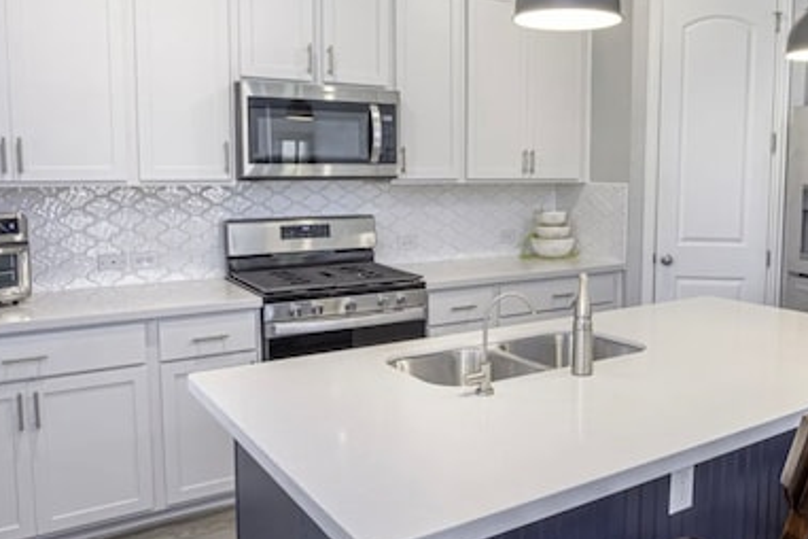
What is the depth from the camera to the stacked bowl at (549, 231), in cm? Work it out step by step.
Edge pixels: (552, 210), (552, 259)
Real span parallel to the image plane ≈ 28.8 cm
Apparent span = 259 − 210 = 49 px
Focal length ≈ 750 px
Depth = focal length × real span / apparent span = 750 × 28.8 / 49 = 440.8 cm
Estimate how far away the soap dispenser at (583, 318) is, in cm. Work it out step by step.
Edge pixels: (582, 272), (581, 376)
Real span parallel to the image plane ≈ 26.5 cm
Apparent span = √((582 − 581)² + (376 − 272)²) = 104 px
Depth = focal length × real span / apparent span = 750 × 26.5 / 104 = 191.1 cm
